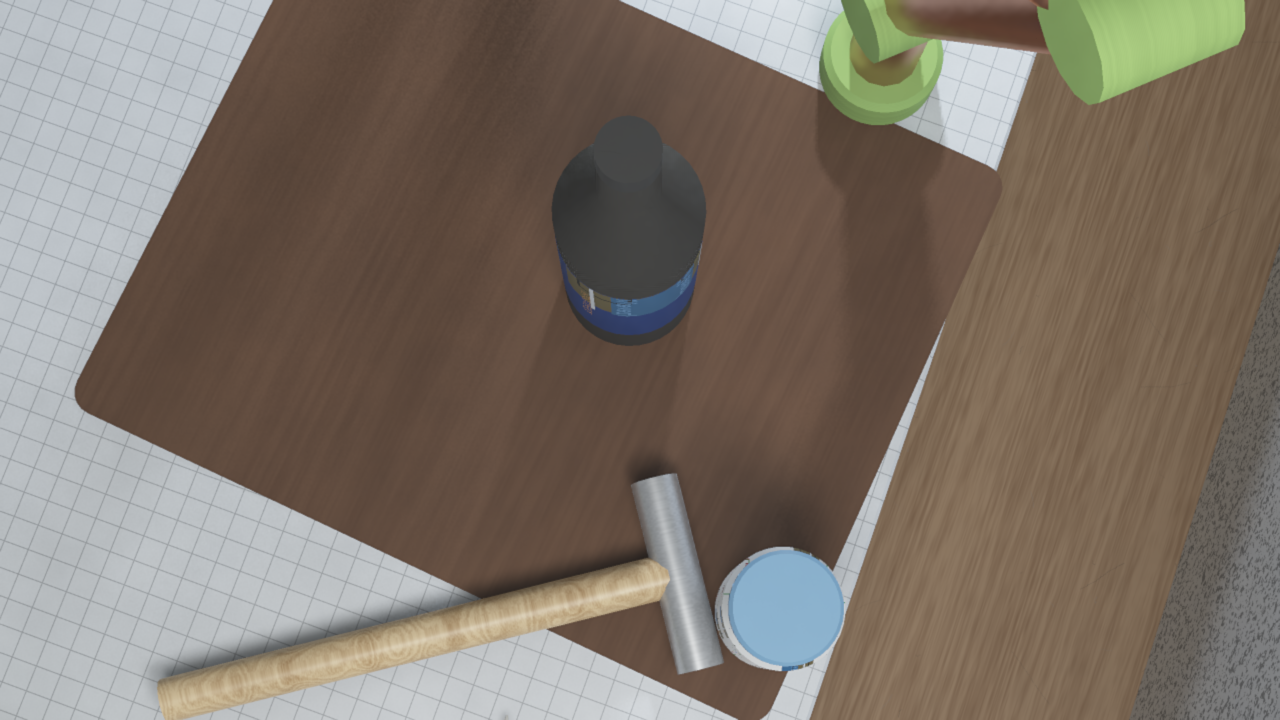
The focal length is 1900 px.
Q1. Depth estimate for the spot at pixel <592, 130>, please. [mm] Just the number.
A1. 1129

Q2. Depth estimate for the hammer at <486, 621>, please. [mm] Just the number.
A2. 1061

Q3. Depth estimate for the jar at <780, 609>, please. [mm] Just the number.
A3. 971

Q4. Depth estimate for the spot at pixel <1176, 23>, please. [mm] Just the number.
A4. 690

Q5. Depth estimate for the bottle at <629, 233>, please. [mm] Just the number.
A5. 889

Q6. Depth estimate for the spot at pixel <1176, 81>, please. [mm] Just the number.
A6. 1758

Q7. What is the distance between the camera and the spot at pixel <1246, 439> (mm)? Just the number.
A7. 1617

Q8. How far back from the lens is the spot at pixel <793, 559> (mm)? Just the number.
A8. 975

